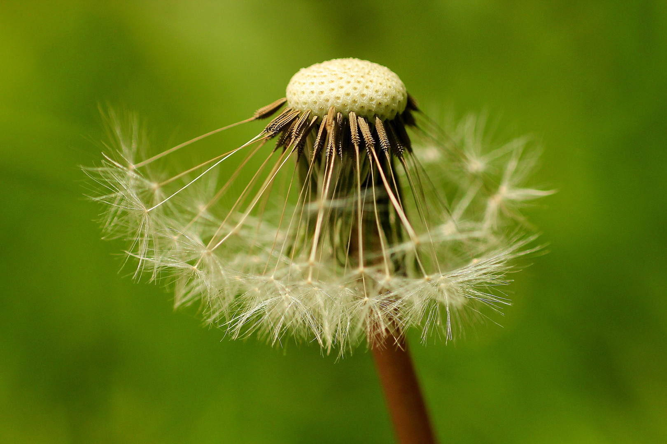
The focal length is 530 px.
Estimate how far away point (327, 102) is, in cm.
4.0
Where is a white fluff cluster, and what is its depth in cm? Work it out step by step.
Pixel: (330, 279)
Opposite edges: (106, 233), (530, 239)
Size in the image = sqrt((530 - 106)^2 + (239 - 233)^2) = 424 px
True size: about 3.9 cm
Depth = focal length * true size / size in the image = 530 * 3.9 / 424 = 4.9 cm
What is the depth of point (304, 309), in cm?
4.5
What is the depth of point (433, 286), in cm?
4.6
